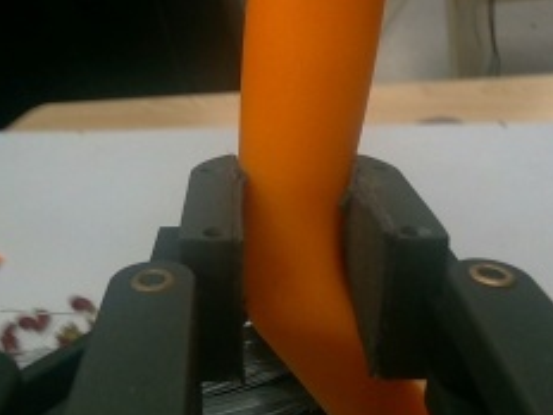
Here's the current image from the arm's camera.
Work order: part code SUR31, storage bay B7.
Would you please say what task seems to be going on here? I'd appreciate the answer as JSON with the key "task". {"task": "A gripper seems to be grasping or holding an orange object between its two jaws."}
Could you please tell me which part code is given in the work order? The part code is SUR31.
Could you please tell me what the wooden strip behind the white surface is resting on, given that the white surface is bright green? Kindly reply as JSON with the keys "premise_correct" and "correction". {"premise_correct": false, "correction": "The surface is whitish, not bright green, and what the wooden strip rests on isn't clear from the photo."}
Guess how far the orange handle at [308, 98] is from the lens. 3 inches
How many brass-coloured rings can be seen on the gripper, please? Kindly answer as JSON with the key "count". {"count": 2}
